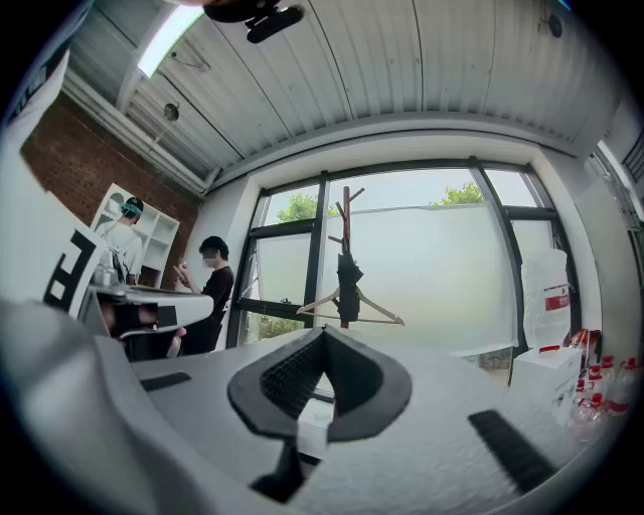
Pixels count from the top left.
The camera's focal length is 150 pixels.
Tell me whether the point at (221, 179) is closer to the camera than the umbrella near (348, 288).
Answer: No
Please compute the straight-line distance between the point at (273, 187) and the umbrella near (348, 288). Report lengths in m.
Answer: Approximately 1.95m.
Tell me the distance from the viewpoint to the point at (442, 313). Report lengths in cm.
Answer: Depth: 88cm.
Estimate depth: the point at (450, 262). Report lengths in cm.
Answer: 96cm.
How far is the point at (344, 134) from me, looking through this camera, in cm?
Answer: The point at (344, 134) sits about 126cm away.
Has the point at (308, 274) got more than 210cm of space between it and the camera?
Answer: No
